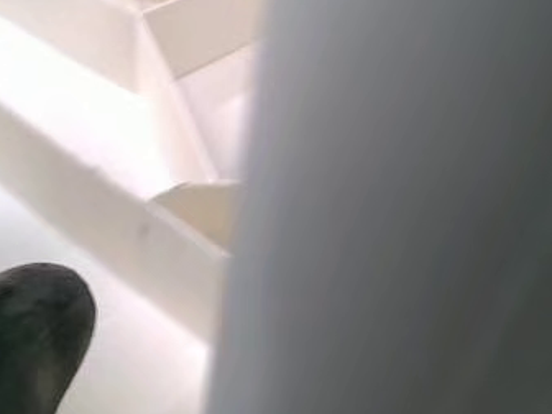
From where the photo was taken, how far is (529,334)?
78 millimetres

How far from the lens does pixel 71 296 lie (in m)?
0.10

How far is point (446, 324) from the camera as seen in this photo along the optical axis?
84 mm

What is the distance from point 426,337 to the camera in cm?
8.7

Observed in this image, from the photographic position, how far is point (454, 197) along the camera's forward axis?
8.1 cm

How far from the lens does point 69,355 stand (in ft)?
0.30

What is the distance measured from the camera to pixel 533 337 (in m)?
0.08

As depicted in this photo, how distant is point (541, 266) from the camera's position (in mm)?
74
